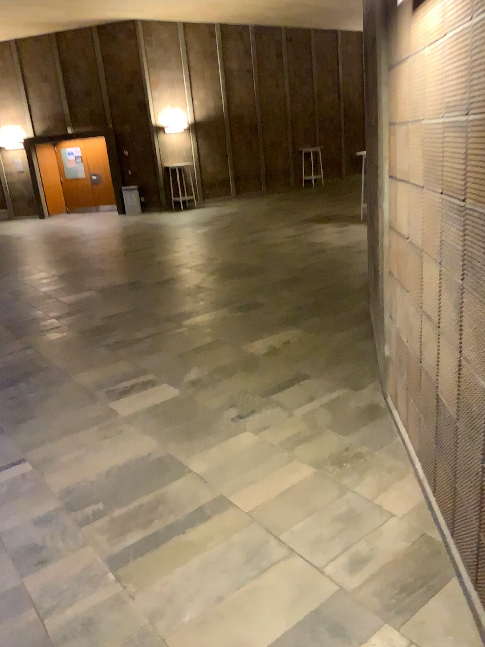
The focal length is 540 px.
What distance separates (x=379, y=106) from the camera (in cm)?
313

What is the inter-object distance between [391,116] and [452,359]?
127cm

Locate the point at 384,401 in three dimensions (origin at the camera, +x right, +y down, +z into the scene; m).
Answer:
(0.86, 0.51, 3.22)

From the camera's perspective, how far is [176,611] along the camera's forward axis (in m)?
1.92

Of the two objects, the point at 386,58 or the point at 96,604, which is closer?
the point at 96,604

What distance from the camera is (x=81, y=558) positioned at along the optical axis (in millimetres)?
2215

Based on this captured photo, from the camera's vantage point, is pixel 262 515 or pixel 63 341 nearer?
pixel 262 515

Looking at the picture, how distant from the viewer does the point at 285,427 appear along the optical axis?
10.2 ft

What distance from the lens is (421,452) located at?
216cm

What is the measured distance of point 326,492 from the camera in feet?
8.13

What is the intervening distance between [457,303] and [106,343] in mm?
3553

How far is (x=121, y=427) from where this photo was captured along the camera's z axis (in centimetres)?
327

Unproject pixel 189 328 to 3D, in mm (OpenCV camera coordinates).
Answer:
(-477, 112, 4930)

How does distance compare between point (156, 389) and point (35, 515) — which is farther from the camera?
point (156, 389)

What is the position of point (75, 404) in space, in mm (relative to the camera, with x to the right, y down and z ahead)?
(-1119, 594, 3627)

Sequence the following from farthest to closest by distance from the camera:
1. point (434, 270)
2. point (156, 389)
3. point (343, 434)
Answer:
point (156, 389) → point (343, 434) → point (434, 270)

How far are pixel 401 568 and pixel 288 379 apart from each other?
1813 millimetres

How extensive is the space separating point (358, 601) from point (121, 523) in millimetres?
1083

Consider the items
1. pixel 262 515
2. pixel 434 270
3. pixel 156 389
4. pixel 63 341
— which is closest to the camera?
pixel 434 270

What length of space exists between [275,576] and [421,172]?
1636 mm

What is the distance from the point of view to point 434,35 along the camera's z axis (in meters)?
1.75

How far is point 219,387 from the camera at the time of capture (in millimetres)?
3717

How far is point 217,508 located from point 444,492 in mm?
1003
